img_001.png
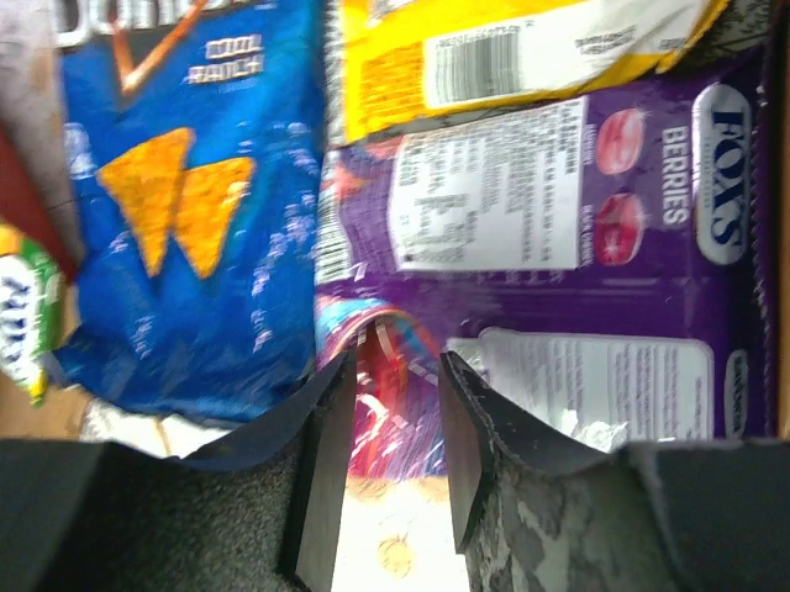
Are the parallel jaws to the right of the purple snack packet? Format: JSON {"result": false}
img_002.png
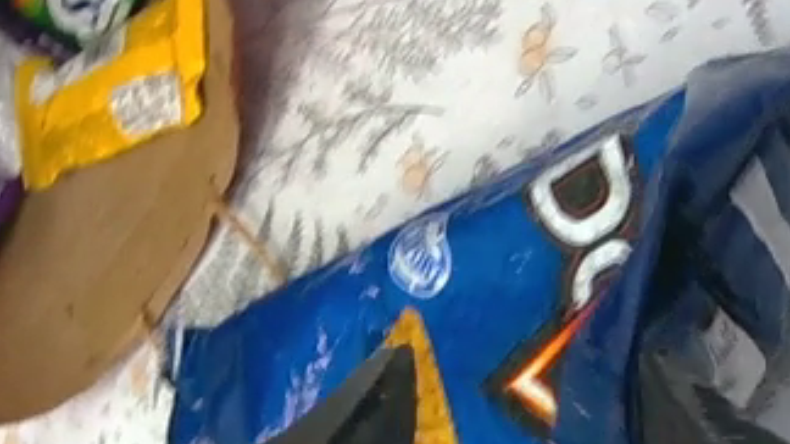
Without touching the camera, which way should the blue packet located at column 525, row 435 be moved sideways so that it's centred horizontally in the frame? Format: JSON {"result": "left"}
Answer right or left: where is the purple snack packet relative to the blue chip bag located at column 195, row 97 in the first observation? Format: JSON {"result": "right"}
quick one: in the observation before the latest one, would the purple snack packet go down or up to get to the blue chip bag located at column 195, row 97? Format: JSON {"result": "up"}
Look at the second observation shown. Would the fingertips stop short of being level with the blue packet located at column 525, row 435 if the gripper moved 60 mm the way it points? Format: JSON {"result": false}
